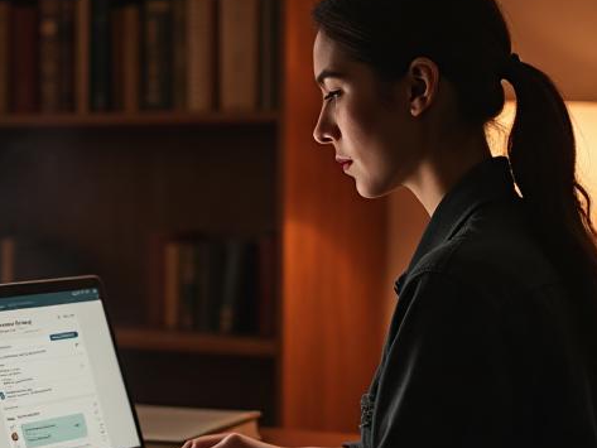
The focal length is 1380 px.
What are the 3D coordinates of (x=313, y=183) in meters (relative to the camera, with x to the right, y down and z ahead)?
(0.03, -0.09, 2.97)

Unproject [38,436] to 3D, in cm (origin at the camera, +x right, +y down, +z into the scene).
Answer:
(-33, 27, 171)

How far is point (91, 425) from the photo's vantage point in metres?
1.80

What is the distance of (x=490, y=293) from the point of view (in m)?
1.35

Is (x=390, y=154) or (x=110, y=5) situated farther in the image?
(x=110, y=5)

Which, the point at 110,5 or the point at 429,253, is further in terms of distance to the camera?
the point at 110,5

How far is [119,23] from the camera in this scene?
3.23 metres

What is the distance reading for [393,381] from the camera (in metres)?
1.36

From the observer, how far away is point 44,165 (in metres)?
3.56

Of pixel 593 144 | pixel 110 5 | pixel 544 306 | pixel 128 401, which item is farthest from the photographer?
pixel 110 5

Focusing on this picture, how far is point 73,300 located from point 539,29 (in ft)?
5.33

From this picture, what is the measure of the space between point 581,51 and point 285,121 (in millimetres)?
709

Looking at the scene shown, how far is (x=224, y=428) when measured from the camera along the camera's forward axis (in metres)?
2.04

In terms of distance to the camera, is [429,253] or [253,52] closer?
[429,253]

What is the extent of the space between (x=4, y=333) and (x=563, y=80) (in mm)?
1745

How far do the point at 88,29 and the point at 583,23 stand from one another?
3.72 ft

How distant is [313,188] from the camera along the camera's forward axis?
2.97 meters

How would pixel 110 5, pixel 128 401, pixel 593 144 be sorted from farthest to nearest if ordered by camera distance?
1. pixel 110 5
2. pixel 593 144
3. pixel 128 401

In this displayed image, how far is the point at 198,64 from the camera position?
10.2ft

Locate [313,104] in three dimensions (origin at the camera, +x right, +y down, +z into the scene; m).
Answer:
(0.03, -0.26, 2.96)

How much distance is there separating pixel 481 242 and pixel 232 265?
5.74ft

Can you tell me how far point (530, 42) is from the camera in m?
3.14

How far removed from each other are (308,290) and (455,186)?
1430 millimetres
